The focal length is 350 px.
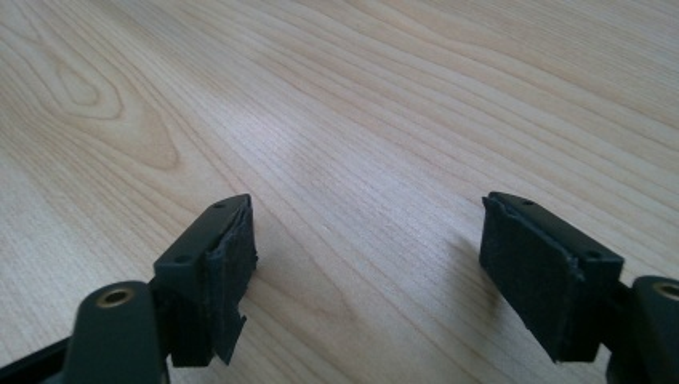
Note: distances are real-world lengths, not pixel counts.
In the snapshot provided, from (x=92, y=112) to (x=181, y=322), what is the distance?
0.371ft

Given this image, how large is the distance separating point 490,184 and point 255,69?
10.4 centimetres

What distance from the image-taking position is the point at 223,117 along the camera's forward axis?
0.438ft

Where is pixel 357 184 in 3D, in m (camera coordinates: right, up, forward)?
(0.006, 0.002, 0.118)

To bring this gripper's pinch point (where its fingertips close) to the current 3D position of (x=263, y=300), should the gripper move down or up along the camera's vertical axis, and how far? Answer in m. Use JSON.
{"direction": "down", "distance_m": 0.024}

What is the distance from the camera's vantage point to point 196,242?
2.64 inches

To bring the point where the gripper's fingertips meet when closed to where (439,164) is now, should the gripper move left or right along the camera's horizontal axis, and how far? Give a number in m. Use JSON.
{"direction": "right", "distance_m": 0.027}

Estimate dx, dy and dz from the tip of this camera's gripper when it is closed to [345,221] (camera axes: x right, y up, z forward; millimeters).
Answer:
(-7, -3, -1)

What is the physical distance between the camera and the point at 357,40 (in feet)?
0.52

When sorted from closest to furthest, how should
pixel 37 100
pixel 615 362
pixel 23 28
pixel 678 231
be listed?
pixel 615 362
pixel 678 231
pixel 37 100
pixel 23 28

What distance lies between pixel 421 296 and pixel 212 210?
2.43 inches

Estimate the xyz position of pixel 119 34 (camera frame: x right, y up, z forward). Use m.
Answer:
(-0.102, 0.073, 0.160)

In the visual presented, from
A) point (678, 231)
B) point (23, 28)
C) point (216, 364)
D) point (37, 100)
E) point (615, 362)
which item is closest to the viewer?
point (615, 362)

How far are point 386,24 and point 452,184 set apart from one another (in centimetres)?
9.0

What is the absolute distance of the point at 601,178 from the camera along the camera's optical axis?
4.73 inches

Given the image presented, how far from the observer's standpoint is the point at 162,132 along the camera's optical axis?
13.0 cm

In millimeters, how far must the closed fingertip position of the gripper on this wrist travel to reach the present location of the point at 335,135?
34

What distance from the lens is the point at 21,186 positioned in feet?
0.39

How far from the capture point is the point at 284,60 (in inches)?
5.92

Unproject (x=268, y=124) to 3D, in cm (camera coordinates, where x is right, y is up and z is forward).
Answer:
(-2.7, 2.6, 13.2)

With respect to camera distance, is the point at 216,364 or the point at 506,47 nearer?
the point at 216,364

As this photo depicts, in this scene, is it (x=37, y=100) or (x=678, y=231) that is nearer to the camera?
(x=678, y=231)

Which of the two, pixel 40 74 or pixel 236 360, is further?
pixel 40 74

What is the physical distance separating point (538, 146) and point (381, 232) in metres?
0.07

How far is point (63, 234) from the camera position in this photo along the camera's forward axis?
0.11 metres

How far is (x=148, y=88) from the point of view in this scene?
0.14 m

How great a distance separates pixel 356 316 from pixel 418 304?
1.8 cm
